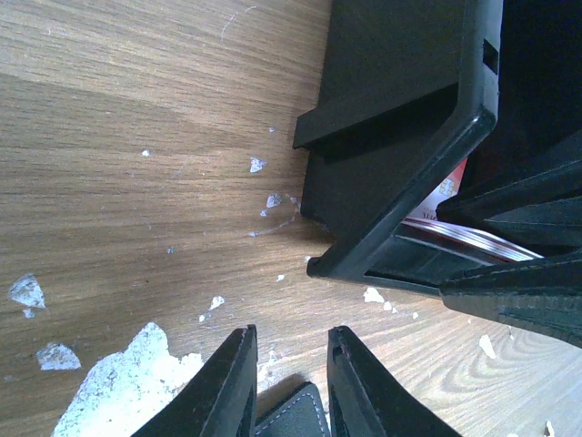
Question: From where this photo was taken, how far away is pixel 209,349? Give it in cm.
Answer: 12.0

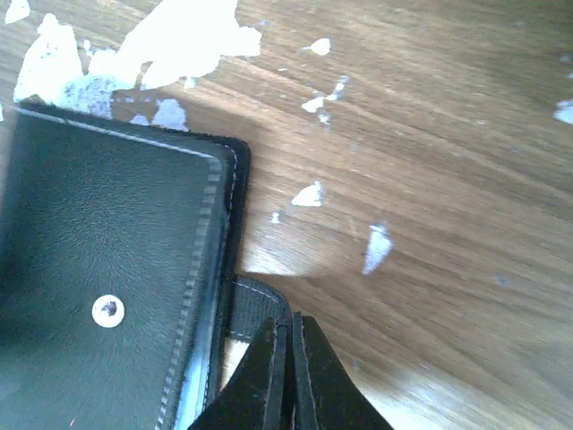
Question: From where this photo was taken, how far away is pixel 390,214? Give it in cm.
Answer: 9.8

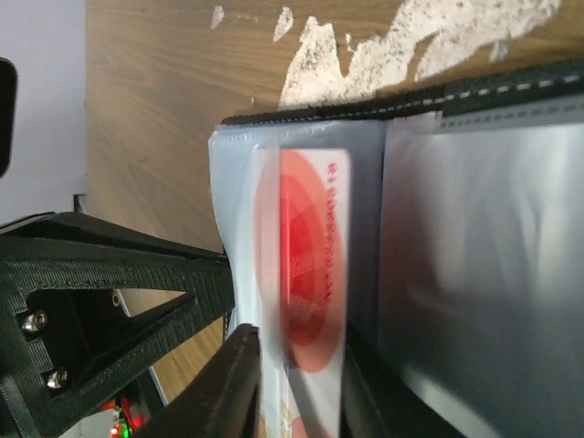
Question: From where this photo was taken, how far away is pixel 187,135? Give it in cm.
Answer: 18.7

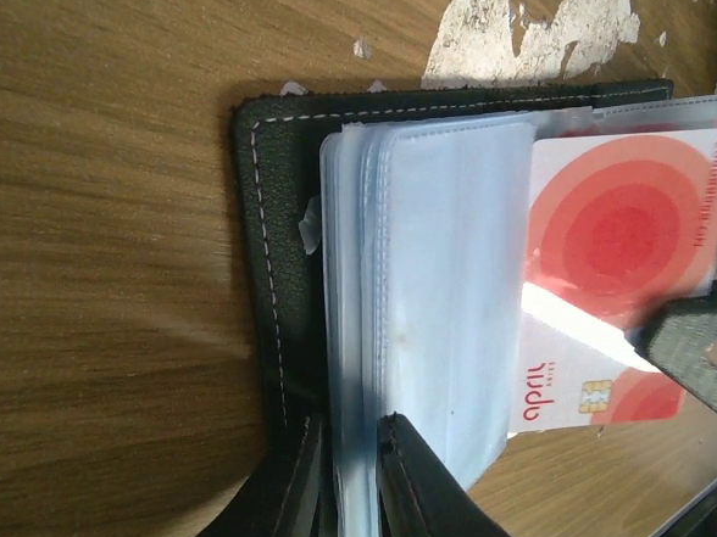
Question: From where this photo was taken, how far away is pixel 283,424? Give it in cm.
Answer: 9.0

